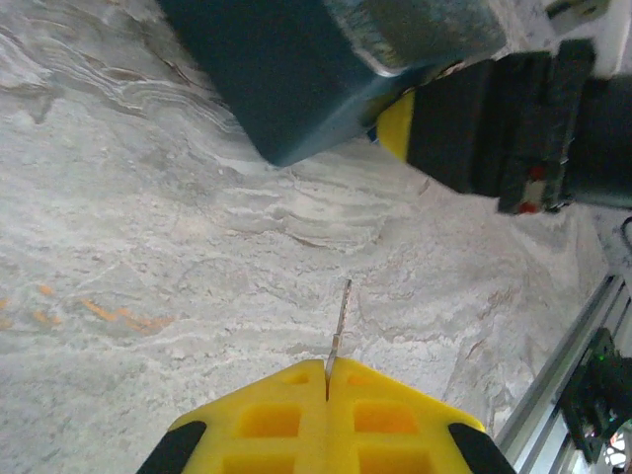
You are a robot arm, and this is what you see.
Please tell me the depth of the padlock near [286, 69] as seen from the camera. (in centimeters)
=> That's 15.6 cm.
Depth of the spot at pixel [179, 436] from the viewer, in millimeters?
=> About 60 mm from the camera.
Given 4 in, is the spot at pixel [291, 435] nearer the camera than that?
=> yes
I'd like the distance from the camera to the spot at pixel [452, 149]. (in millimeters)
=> 180 mm from the camera.
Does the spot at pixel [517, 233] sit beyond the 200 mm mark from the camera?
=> yes
